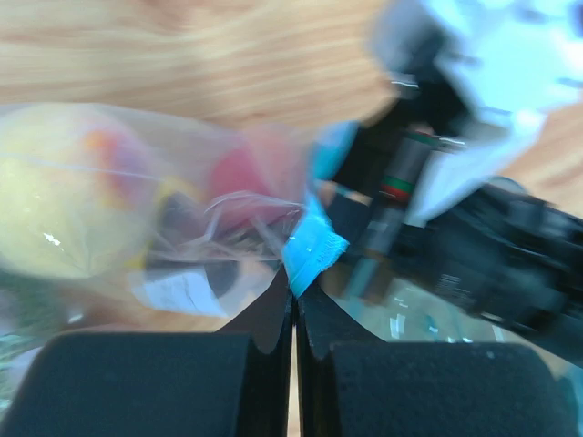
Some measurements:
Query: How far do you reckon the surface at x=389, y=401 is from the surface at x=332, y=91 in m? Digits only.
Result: 0.343
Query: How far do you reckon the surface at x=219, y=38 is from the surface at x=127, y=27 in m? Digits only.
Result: 0.071
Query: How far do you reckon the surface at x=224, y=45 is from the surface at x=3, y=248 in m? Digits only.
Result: 0.224
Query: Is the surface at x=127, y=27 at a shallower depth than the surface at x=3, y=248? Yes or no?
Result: no
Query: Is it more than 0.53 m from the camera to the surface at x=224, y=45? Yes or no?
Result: no
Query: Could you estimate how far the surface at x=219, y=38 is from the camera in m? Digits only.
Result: 0.298
